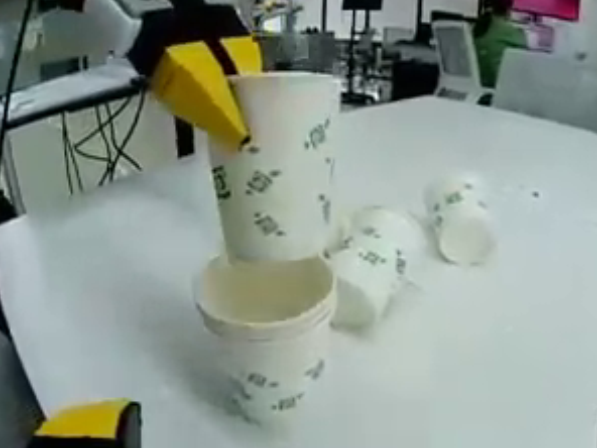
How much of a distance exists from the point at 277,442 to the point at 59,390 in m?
0.162

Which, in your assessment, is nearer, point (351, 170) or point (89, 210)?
point (89, 210)

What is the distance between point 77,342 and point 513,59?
4.070ft

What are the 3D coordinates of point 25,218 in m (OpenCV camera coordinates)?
(-0.388, -0.002, 0.511)

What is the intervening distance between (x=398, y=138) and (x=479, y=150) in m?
0.157

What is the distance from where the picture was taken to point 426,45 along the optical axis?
4.211 m

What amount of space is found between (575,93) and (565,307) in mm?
902

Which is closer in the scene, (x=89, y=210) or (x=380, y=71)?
(x=89, y=210)

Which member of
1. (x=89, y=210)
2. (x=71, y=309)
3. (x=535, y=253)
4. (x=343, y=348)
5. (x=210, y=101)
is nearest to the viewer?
(x=210, y=101)

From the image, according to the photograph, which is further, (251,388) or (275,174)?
(251,388)

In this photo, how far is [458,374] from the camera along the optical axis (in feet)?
0.869

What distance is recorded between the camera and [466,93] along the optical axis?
202.8 centimetres

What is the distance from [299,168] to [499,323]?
8.94 inches

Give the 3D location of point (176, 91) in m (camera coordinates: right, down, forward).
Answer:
(-0.051, -0.052, 0.162)

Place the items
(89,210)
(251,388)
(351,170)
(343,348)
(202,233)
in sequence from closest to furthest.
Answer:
1. (251,388)
2. (343,348)
3. (202,233)
4. (89,210)
5. (351,170)

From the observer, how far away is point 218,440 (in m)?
0.228

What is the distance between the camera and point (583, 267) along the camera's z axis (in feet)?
1.205

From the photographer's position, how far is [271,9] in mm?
4821

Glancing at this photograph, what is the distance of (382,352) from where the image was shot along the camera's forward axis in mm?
292

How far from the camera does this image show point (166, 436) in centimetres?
23.0

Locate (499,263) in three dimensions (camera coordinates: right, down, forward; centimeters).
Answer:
(19.6, 4.1, 38.5)

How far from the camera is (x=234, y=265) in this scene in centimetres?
21.6

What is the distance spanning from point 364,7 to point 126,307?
4.576m
